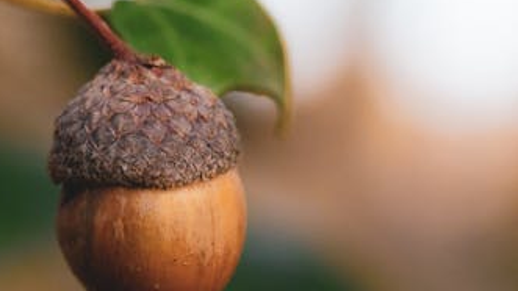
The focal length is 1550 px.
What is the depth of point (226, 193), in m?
0.152
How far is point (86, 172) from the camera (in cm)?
15.1
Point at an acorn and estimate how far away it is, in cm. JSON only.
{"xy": [149, 191], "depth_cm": 14.9}
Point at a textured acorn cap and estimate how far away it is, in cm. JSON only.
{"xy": [143, 130], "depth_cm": 15.2}
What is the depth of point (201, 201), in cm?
14.9
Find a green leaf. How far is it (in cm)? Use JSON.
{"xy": [193, 14], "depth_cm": 16.9}
